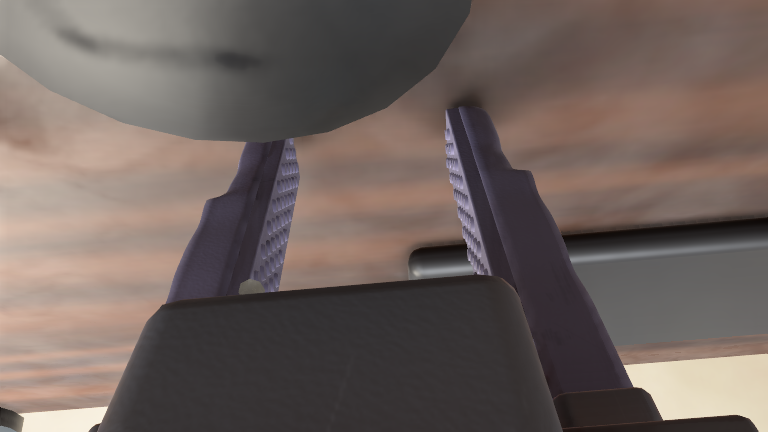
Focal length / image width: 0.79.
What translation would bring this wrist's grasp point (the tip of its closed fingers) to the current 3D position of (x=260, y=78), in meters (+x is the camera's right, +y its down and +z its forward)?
(-0.014, 0.000, -0.078)

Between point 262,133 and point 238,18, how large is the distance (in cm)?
3.0

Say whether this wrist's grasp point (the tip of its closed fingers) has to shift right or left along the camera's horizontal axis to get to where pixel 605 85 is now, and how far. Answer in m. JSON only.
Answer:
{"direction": "right", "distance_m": 0.061}

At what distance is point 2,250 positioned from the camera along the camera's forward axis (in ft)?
0.726

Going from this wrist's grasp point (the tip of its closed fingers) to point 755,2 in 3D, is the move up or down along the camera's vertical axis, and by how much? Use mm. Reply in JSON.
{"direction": "up", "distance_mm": 28}

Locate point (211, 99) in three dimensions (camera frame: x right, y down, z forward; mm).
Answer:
(-26, -18, 93)

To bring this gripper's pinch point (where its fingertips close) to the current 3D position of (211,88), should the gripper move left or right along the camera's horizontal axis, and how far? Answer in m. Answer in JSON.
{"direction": "left", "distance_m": 0.022}

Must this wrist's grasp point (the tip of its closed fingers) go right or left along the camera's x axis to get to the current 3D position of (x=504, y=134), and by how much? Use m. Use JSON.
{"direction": "right", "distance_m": 0.038}

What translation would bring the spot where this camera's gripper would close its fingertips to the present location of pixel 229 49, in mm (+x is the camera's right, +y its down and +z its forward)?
(-17, -3, -84)

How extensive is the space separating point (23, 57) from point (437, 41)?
0.196 ft

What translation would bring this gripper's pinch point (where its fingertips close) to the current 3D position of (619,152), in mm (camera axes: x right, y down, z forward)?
(76, 0, 22)

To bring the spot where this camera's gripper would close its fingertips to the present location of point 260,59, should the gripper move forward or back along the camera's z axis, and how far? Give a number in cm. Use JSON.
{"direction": "back", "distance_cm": 8.2}

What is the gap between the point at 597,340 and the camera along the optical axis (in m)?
0.086

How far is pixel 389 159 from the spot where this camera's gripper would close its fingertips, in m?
0.018

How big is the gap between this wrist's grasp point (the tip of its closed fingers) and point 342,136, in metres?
0.010

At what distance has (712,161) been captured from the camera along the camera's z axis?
198mm

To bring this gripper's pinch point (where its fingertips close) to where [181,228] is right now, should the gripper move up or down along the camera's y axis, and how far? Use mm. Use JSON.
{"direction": "down", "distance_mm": 24}

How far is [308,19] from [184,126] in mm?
35

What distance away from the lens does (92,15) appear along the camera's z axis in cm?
7.7

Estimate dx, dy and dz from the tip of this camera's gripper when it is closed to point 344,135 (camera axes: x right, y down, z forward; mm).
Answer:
(-7, -3, 4)
